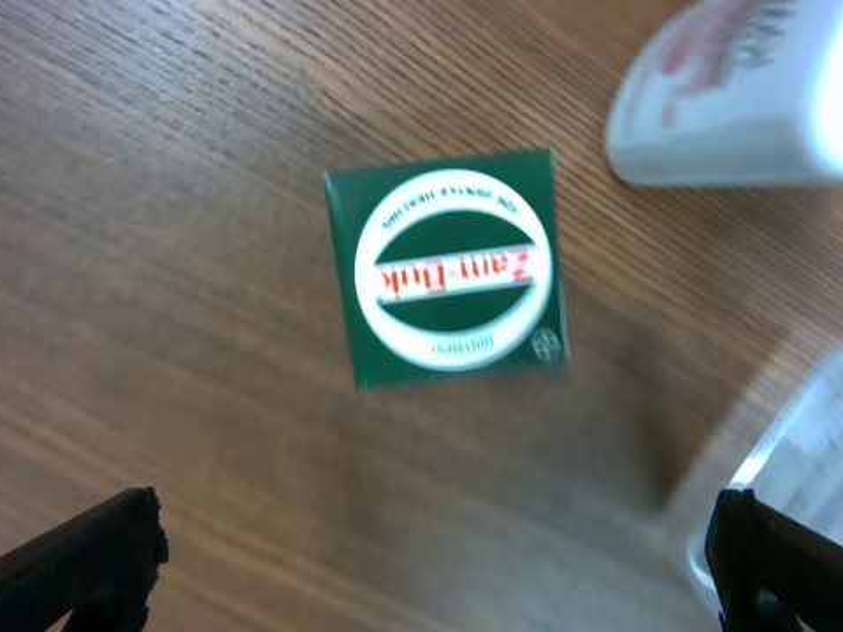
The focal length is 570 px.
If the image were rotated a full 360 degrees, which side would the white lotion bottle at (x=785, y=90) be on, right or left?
right
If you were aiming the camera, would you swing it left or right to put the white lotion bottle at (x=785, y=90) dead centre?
right
